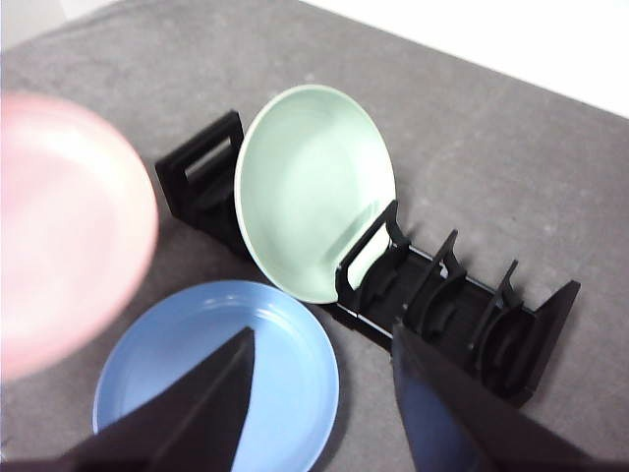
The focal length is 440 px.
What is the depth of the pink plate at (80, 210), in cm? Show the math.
Actual size ≈ 17.7 cm
Opposite edges: (79, 107), (79, 346)
Apparent size = 346 − 107 = 239 px
Depth = focal length × actual size / apparent size = 440 × 17.7 / 239 = 32.6 cm
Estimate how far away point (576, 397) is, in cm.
39.5
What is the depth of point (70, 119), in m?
0.33
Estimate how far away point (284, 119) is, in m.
0.39
